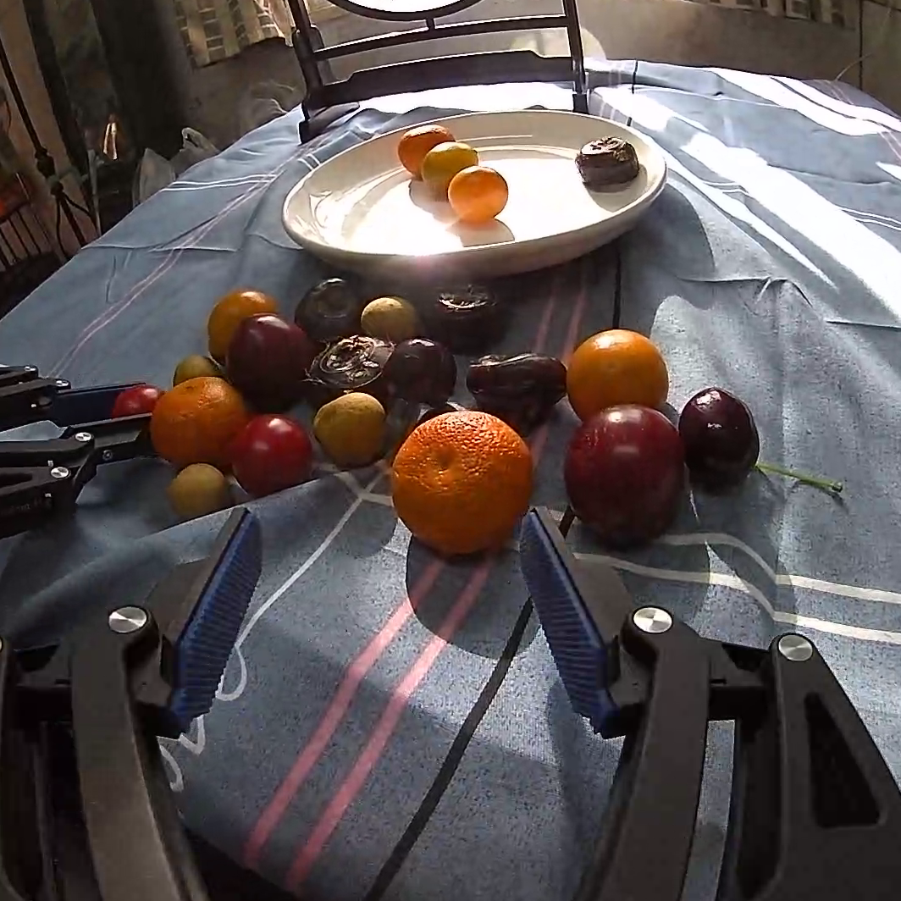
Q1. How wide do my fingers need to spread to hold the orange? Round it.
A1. 0.04 m

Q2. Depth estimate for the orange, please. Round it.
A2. 0.15 m

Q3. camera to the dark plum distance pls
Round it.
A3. 0.13 m

